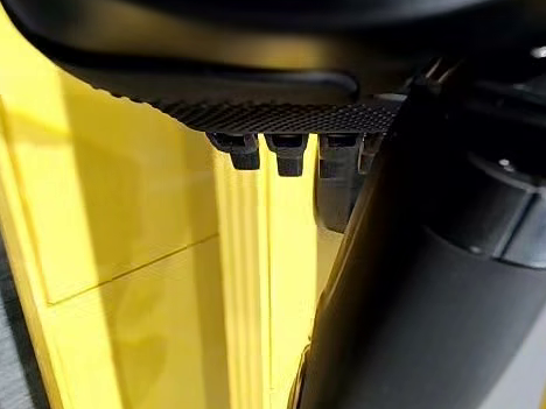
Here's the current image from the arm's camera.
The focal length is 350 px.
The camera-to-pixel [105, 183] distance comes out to 62cm.
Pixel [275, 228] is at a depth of 32cm.
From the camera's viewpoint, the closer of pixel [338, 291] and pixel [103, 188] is pixel [338, 291].
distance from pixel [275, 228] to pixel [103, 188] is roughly 41cm
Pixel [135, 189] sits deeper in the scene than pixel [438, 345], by 60cm.
